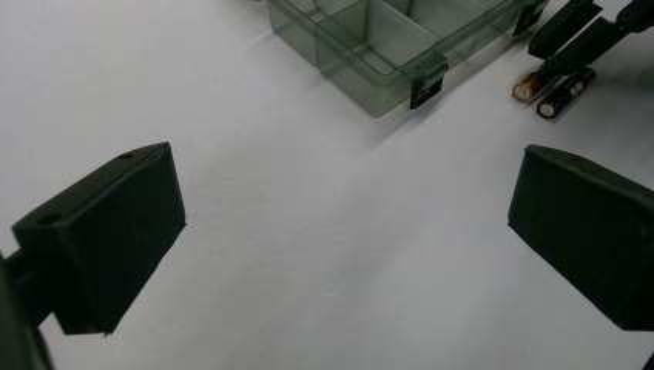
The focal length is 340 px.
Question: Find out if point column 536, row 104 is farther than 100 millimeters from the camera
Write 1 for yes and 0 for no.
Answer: 1

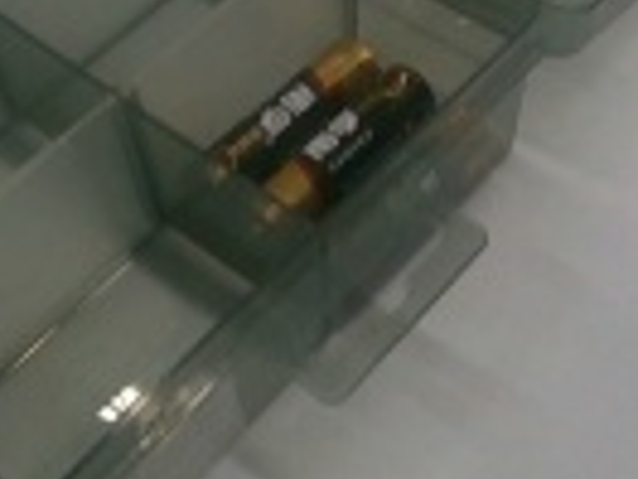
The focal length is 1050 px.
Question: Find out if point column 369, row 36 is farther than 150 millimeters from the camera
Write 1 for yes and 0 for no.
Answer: 1

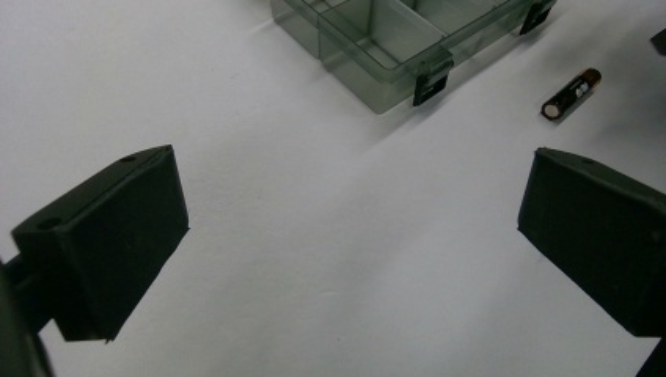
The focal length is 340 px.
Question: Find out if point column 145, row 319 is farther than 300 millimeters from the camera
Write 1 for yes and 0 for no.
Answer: 0

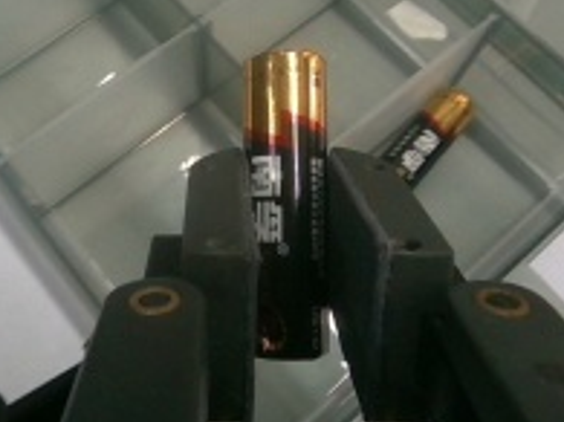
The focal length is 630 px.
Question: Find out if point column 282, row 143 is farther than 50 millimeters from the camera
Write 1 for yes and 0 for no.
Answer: 1

